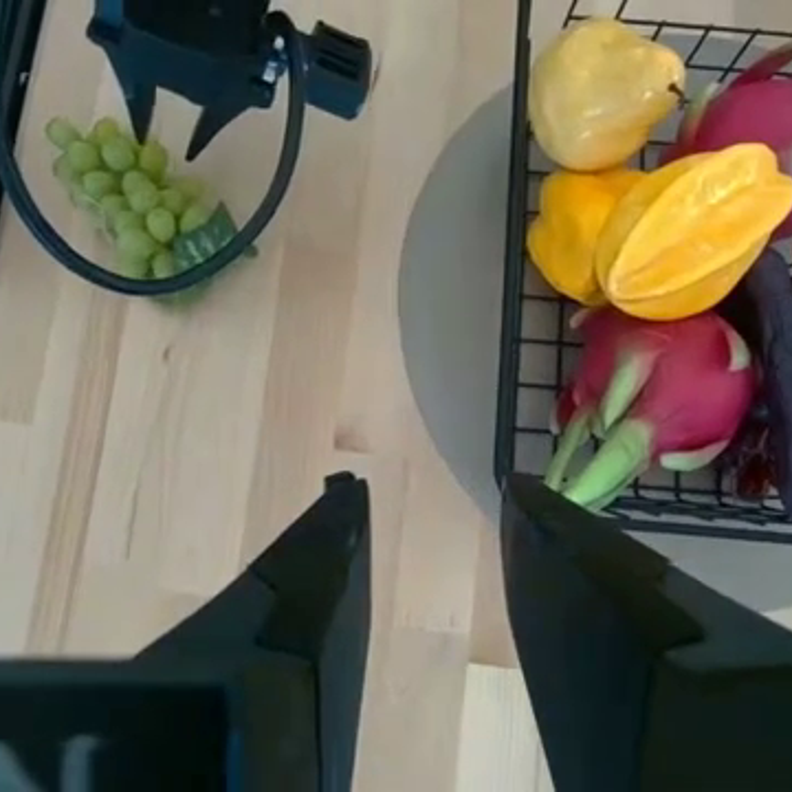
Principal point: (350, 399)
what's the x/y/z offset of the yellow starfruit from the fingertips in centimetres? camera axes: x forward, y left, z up 23.1, -16.2, 9.8
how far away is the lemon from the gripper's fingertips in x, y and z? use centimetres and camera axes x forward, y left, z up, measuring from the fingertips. 26.2, -12.9, 17.5
